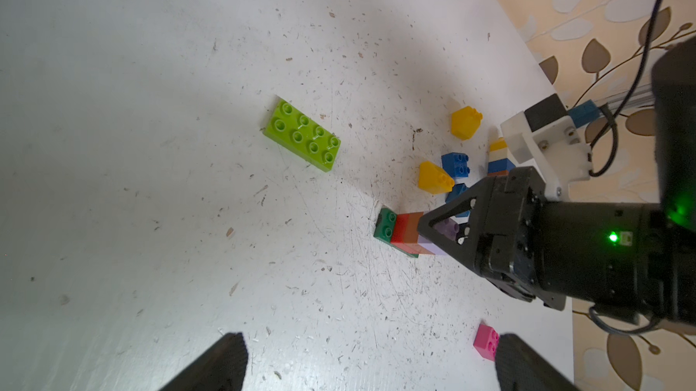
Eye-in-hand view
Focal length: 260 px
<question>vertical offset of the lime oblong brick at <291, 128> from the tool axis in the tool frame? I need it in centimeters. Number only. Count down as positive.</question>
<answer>-4.1</answer>
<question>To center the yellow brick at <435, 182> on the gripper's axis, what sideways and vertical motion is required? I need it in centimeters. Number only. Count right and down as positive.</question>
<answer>7.8, 3.3</answer>
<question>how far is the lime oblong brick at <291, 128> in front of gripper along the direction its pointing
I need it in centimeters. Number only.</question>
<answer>15.9</answer>
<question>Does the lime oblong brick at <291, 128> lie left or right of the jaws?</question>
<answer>left</answer>
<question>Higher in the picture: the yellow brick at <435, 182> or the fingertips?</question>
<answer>the yellow brick at <435, 182></answer>
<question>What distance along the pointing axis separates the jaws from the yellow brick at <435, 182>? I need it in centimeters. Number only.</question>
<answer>22.5</answer>
